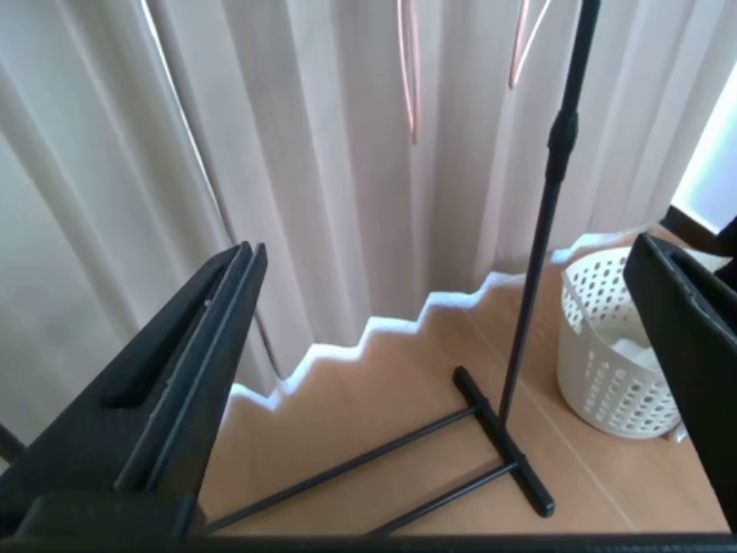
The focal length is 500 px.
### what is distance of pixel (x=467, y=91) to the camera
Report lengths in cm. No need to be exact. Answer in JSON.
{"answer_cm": 103}

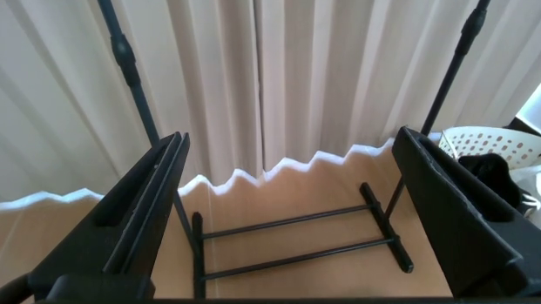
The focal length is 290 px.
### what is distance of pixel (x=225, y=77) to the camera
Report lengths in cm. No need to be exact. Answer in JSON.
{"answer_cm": 101}

